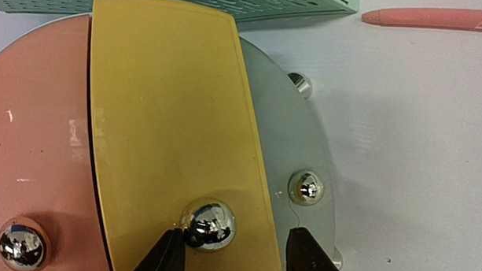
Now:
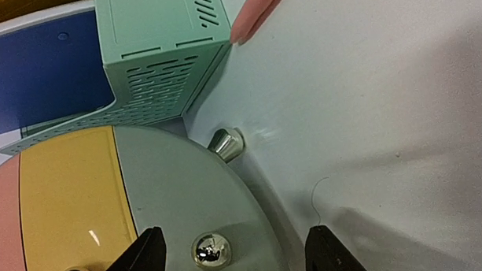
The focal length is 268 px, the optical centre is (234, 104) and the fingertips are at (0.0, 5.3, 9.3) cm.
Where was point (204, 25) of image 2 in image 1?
out of view
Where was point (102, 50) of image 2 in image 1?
out of view
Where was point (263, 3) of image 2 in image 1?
[430, 22]
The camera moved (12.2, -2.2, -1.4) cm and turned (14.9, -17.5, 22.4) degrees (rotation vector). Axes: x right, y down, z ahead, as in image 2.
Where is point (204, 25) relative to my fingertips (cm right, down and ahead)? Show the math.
Same point in image 1: out of view, so can't triangulate
Depth ≈ 17.8 cm
Right of the camera ≈ -2.1 cm
Down from the camera ≈ -5.4 cm
From the fingertips = (right, down, depth) - fingertips = (-2.1, -5.4, 17.8) - (0.0, 5.3, 9.3) = (-2.1, -10.7, 8.5) cm
Is that point where the fingertips would close? no
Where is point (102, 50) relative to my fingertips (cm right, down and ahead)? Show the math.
Same point in image 1: out of view, so can't triangulate
Depth ≈ 15.2 cm
Right of the camera ≈ -8.3 cm
Down from the camera ≈ -3.4 cm
From the fingertips = (right, down, depth) - fingertips = (-8.3, -3.4, 15.2) - (0.0, 5.3, 9.3) = (-8.3, -8.7, 5.9) cm
Is that point where the fingertips would close? no
